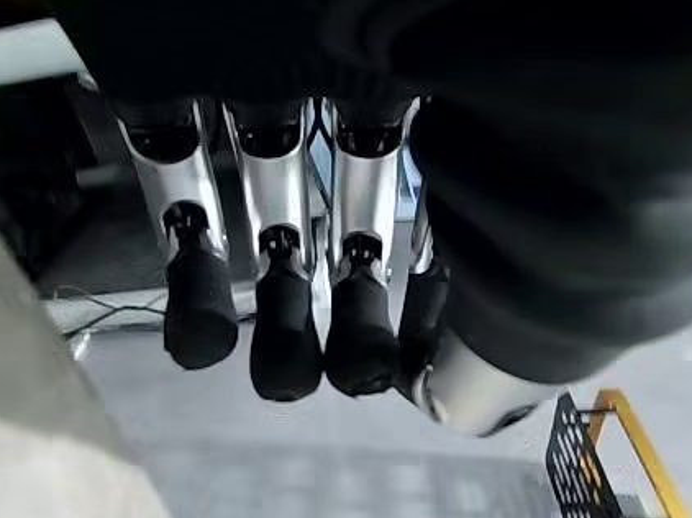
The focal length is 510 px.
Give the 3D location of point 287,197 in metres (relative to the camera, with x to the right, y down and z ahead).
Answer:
(-0.016, -0.017, 0.141)

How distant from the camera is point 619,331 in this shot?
7.0 cm

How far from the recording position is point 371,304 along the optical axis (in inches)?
5.09

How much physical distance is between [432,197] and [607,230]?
1.07 inches

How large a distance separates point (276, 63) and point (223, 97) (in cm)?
1.4

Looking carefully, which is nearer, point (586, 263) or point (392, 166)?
point (586, 263)

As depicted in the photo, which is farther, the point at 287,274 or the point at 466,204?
the point at 287,274

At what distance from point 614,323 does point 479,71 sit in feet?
0.123

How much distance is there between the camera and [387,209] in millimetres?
145

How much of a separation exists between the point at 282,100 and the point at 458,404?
64mm

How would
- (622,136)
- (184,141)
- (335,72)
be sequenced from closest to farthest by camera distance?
(622,136), (335,72), (184,141)

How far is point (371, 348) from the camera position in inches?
4.44

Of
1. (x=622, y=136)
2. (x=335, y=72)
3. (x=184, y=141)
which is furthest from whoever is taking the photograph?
(x=184, y=141)

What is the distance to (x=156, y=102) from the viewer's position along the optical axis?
96mm

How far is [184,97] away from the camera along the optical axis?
9.3 cm

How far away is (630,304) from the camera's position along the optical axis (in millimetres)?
68

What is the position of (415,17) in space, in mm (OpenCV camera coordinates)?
(8, -29, 65)

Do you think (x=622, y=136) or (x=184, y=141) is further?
(x=184, y=141)

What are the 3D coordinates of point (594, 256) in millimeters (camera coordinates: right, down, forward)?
(30, 0, 63)

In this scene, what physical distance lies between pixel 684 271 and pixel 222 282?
9.4 cm

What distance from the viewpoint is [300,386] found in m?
0.114

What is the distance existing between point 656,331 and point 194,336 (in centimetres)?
8.8

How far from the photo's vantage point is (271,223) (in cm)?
14.0
